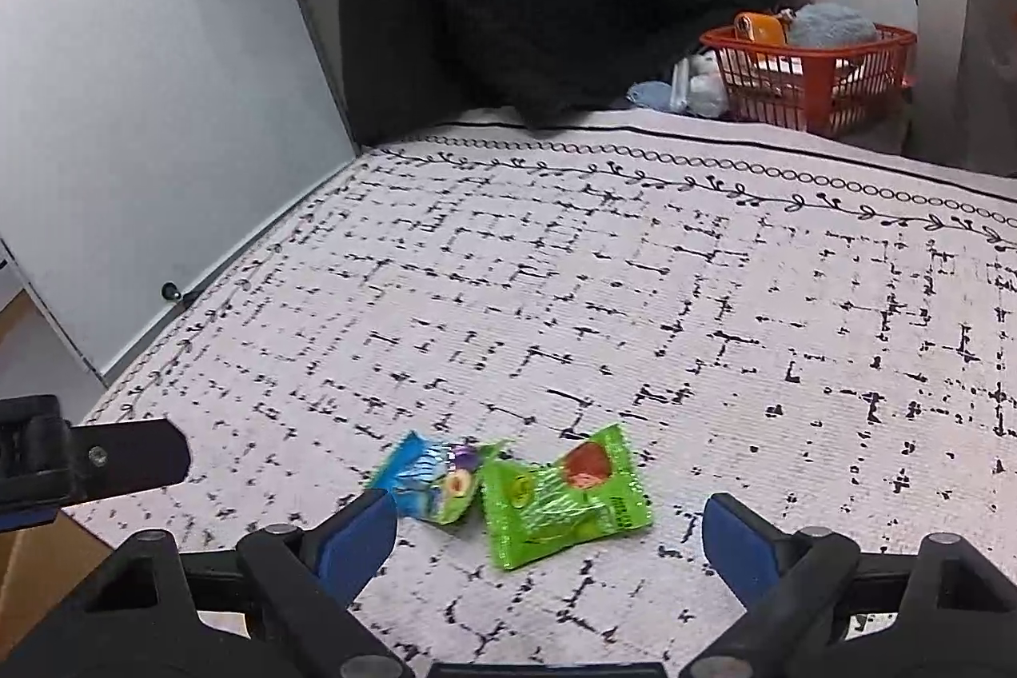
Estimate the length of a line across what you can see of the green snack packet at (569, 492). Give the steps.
Physical size ≈ 6.3 cm
Opposite edges: (486, 519), (634, 472)
Apparent size = √((634 − 486)² + (519 − 472)²) = 155 px
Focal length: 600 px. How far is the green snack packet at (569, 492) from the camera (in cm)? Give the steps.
Depth = focal length × physical size ÷ apparent size = 600 × 6.3 ÷ 155 = 24.4 cm
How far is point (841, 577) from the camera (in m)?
0.075
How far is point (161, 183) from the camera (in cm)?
112.3
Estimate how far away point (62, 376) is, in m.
1.292
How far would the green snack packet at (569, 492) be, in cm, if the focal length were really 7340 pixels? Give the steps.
Depth = focal length × physical size ÷ apparent size = 7340 × 6.3 ÷ 155 = 298.3 cm
